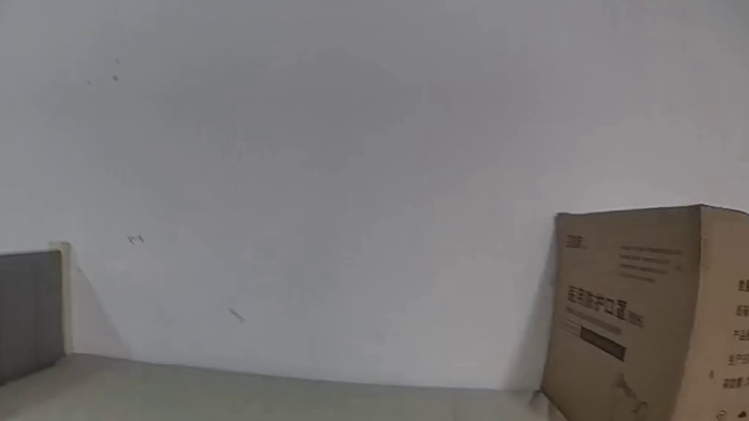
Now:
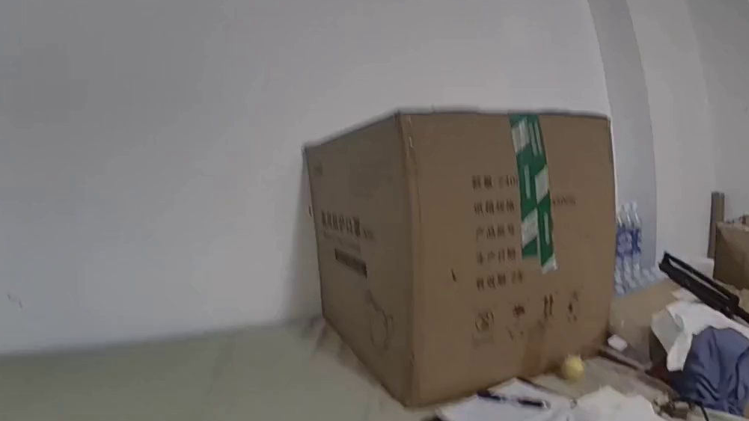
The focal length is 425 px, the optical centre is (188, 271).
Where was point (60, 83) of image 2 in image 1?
[326, 99]
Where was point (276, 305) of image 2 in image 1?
[501, 372]
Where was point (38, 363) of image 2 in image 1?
[254, 387]
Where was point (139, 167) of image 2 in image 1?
[399, 203]
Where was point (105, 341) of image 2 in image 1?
[323, 377]
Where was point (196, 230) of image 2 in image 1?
[444, 280]
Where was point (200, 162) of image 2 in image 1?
[460, 210]
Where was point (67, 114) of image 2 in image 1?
[331, 133]
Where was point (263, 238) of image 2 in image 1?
[505, 300]
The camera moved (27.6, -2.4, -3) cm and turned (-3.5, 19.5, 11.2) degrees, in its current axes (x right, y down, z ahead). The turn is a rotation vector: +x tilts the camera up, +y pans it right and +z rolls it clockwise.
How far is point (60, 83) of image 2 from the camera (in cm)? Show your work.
Match in image 1: (326, 99)
Lens distortion: too large to triangulate
Depth by eye ≈ 112.8 cm
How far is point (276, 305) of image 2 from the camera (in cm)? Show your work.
Match in image 1: (501, 372)
Lens distortion: too large to triangulate
Depth by eye ≈ 125.3 cm
